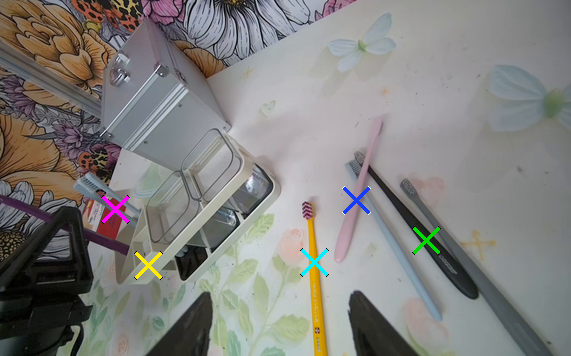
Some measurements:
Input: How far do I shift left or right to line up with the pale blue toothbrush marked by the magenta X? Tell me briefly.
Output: Around 0.228 m to the left.
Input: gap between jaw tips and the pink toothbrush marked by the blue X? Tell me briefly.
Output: approx 0.193 m
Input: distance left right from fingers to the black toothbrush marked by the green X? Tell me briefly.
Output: About 0.155 m to the right, I think.
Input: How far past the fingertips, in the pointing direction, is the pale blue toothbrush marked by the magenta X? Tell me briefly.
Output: About 0.166 m.
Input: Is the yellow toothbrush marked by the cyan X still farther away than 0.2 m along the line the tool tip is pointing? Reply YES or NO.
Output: NO
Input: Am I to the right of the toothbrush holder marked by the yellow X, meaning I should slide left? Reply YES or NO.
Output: YES
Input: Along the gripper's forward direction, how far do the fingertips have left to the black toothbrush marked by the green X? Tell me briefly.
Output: 0.105 m more.
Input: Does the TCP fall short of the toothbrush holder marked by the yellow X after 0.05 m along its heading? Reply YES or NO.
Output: YES
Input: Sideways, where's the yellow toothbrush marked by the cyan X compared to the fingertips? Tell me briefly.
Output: 0.042 m to the right, roughly.
